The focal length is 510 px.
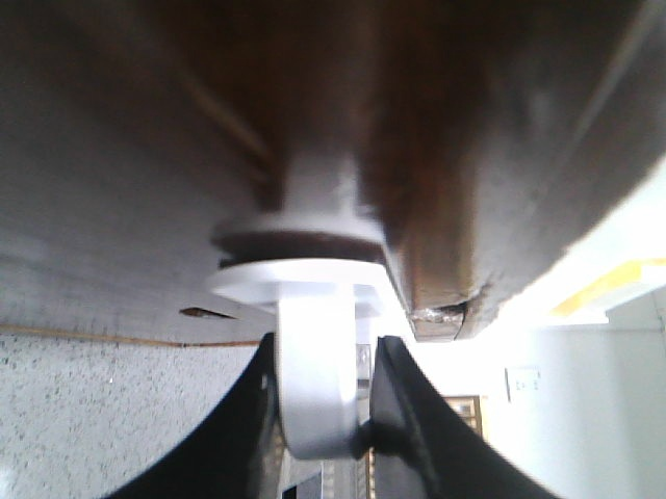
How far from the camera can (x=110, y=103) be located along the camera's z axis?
4.6cm

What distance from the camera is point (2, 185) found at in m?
0.061

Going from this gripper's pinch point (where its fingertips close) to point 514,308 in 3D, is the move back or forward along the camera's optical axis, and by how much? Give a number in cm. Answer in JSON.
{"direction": "forward", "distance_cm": 7.5}

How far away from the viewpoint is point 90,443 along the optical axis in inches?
11.28

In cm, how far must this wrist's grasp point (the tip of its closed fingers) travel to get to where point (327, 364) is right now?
2.8

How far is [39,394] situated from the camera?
251 mm

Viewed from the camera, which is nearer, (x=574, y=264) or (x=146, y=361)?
(x=574, y=264)

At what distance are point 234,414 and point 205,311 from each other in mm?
92

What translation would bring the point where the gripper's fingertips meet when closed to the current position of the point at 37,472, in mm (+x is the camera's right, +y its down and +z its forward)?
(-141, 83, 130)

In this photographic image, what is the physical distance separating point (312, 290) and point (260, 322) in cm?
11.5

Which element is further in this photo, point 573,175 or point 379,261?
point 379,261

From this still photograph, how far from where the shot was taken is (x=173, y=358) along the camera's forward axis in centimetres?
38.1

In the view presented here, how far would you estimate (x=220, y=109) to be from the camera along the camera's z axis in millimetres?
47

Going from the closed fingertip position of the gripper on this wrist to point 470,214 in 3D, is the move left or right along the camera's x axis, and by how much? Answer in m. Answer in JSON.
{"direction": "right", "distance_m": 0.020}

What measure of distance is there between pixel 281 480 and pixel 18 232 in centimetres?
5.2

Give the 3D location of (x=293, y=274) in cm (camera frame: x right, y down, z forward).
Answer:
(-0.7, 0.8, 8.6)

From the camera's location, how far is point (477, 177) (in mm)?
62

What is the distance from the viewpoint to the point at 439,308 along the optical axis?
0.531 feet

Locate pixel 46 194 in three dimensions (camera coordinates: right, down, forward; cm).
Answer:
(-3.6, -0.4, 6.5)

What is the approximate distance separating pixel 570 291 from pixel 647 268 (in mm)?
24

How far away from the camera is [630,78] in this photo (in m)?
0.043

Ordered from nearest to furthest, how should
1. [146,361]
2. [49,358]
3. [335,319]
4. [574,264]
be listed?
[335,319] < [574,264] < [49,358] < [146,361]

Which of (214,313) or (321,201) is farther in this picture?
(214,313)

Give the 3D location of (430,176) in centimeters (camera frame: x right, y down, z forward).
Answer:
(1.2, -0.6, 6.1)

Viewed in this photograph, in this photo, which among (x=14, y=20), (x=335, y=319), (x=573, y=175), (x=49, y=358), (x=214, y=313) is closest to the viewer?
(x=14, y=20)

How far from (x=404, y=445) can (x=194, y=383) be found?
14.65 inches
